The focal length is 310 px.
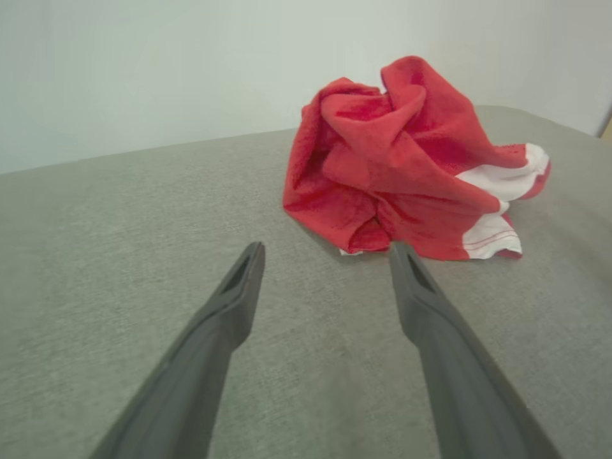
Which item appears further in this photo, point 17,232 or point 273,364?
point 17,232

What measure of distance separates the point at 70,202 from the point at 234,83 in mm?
370

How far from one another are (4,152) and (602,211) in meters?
0.761

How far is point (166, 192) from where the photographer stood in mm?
277

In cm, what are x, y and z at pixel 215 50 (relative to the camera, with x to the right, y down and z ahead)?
(-14.4, -28.6, 51.2)

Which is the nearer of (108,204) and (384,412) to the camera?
(384,412)

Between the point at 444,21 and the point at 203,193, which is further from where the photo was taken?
the point at 444,21

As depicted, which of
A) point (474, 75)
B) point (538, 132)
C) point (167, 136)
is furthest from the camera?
point (474, 75)

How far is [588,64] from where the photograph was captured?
874 mm

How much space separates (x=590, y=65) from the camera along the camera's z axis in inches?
34.68

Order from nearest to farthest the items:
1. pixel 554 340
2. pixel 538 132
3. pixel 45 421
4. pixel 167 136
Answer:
pixel 45 421, pixel 554 340, pixel 538 132, pixel 167 136

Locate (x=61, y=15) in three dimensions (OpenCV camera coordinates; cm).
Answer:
(-32.4, -28.4, 42.1)

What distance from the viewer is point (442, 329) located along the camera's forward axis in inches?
2.86

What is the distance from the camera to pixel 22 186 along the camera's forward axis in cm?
29.5

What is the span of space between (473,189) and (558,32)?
95.3 cm

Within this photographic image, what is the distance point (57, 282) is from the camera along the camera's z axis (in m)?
0.193

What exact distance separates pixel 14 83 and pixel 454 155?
57.1 cm

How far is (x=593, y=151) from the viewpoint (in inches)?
15.54

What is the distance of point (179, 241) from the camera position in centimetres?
22.3

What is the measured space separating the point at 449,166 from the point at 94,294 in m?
0.230

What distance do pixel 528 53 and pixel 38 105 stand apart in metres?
1.047

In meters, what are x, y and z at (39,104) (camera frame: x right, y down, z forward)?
(-0.381, -0.180, 0.458)

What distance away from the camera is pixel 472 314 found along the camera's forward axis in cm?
18.4
